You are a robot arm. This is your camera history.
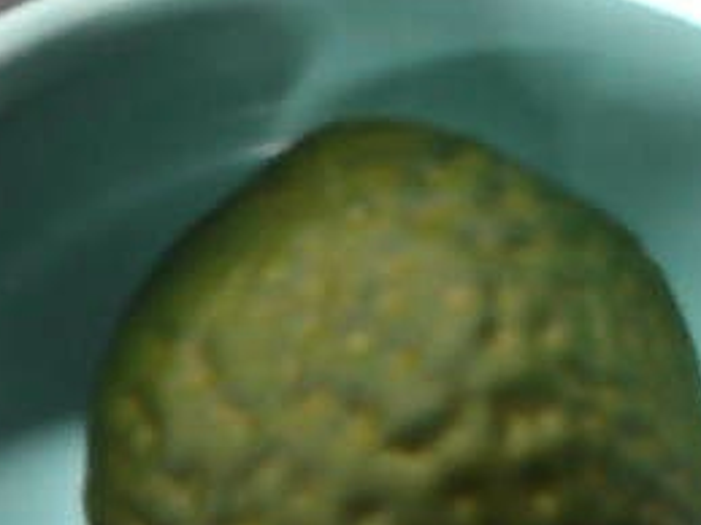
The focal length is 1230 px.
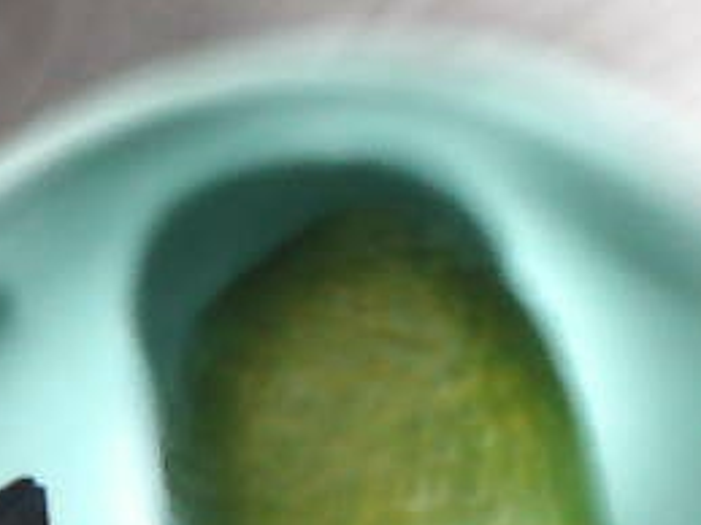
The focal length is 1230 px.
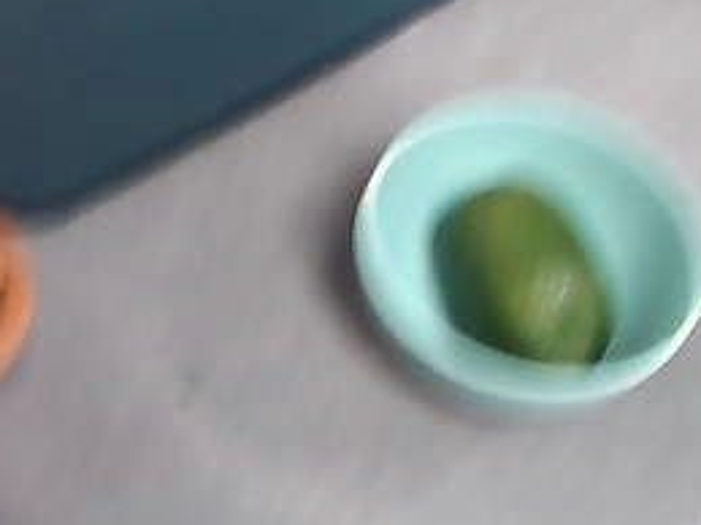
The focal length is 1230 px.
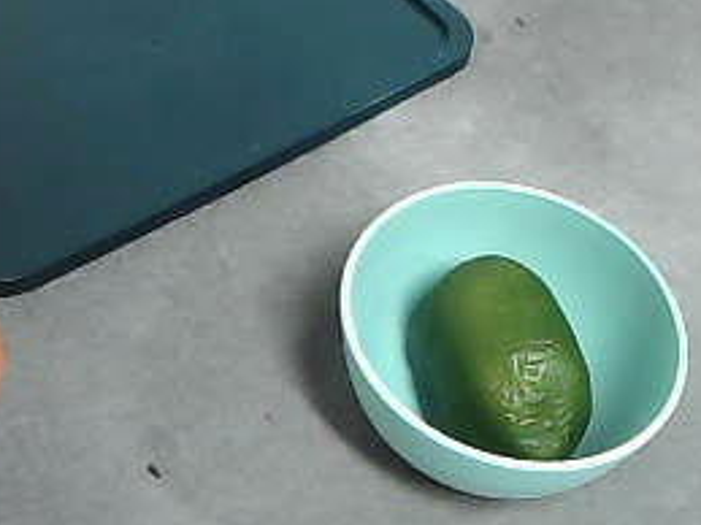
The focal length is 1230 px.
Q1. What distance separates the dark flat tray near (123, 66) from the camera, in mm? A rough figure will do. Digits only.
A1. 534

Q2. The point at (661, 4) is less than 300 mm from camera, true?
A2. No

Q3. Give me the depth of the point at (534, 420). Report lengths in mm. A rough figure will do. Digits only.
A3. 416

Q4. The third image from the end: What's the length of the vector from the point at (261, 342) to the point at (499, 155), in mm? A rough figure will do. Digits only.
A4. 49

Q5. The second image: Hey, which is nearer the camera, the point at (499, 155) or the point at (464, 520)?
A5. point at (464, 520)

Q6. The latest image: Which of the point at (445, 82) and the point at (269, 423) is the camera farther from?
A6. point at (445, 82)

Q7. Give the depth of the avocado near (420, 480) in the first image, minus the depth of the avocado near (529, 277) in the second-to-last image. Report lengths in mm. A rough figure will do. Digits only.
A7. -360

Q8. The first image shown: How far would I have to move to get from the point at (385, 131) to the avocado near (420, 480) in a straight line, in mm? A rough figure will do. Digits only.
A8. 25

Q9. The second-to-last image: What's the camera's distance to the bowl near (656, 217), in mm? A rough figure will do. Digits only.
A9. 443

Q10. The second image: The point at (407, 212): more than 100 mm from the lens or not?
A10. Yes

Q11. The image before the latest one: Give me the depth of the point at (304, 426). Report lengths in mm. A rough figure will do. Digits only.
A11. 426

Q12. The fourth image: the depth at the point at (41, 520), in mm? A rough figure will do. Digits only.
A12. 401

